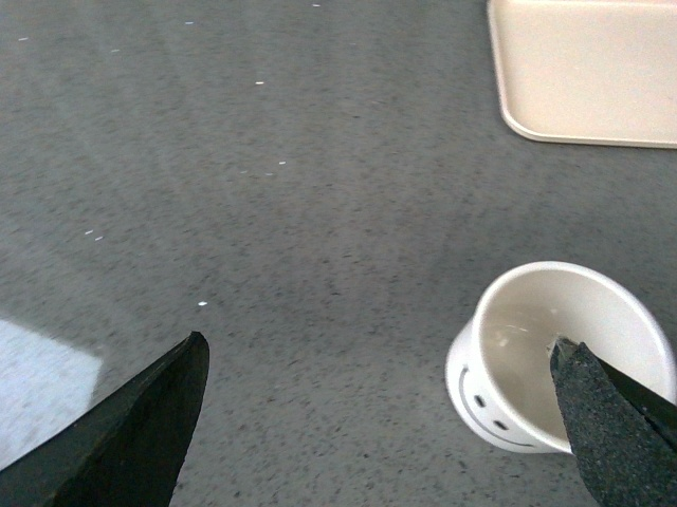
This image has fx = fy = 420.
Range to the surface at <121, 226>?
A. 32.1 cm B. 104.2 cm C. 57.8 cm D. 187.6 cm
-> A.
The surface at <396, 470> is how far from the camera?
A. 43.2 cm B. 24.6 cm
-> B.
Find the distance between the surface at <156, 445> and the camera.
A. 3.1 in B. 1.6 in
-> A.
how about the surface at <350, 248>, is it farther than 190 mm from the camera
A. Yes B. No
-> A.
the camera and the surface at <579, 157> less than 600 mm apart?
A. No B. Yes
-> B.
